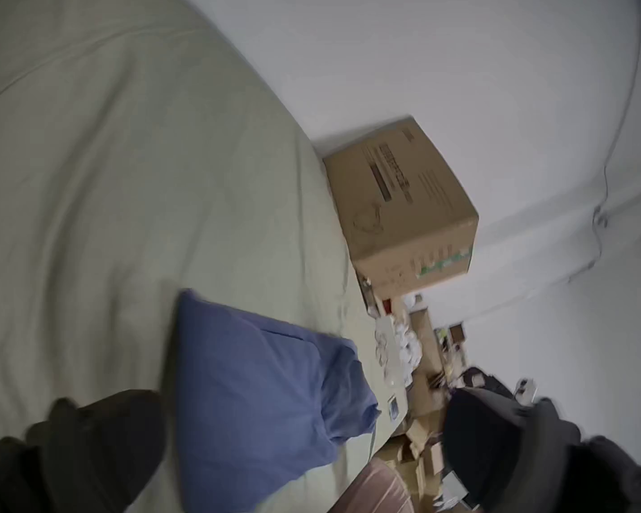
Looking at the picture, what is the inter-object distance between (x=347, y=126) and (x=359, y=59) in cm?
33.4

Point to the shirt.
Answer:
(254, 404)

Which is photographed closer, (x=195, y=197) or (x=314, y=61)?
(x=195, y=197)

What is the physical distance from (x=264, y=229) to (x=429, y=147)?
92.2cm

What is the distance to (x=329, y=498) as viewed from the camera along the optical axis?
27.1cm

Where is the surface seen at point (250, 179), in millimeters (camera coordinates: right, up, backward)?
(-118, 134, -414)

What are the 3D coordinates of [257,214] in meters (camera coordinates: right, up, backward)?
(-0.098, 0.067, -0.393)

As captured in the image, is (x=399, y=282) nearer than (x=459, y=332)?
Yes

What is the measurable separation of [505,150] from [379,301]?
1.28m

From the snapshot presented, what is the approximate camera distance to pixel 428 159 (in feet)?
3.17

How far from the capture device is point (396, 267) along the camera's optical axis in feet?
3.32

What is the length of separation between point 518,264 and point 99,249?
3.58m

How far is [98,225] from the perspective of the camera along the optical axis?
0.471 ft

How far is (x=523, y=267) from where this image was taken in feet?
8.56

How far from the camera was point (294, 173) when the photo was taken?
2.182 feet

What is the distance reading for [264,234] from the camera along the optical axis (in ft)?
1.27

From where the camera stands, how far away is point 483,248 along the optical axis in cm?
225.5

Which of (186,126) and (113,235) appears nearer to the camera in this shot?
(113,235)
